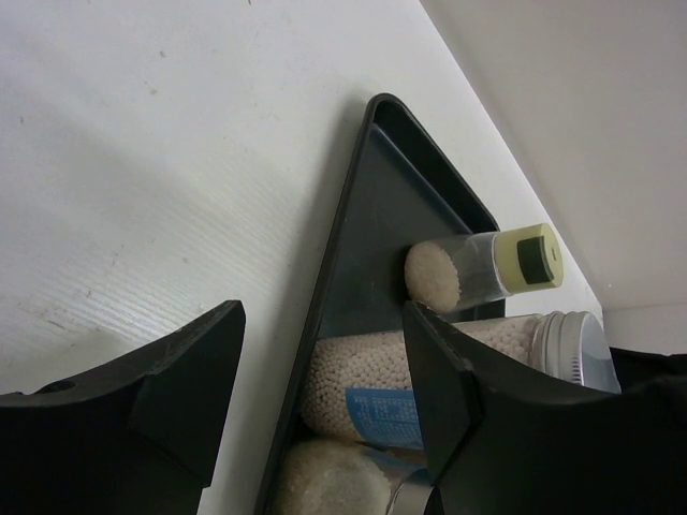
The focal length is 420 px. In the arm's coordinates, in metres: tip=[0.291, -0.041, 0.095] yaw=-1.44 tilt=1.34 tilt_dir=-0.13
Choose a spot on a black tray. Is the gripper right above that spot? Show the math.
Black tray: pixel (406, 197)
Going straight down, the gripper lands at: (198, 336)
Error right in the image ≈ 0.180 m
Error up in the image ≈ 0.144 m
Image right, in the arm's axes = (cos(yaw), sin(yaw)) = (cos(-1.44), sin(-1.44)) = (0.130, -0.991)
Image up, in the arm's axes = (-sin(yaw), cos(yaw)) = (0.991, 0.130)
Move = error right × image right + error up × image up = 0.180 × (0.130, -0.991) + 0.144 × (0.991, 0.130) = (0.166, -0.160) m
Target = tip + move = (0.291, -0.041) + (0.166, -0.160) = (0.457, -0.201) m
Length of the move = √(0.166² + (-0.160)²) = 0.231 m
Lined up (within 0.02 m)? 0.231 ≥ 0.02, so no
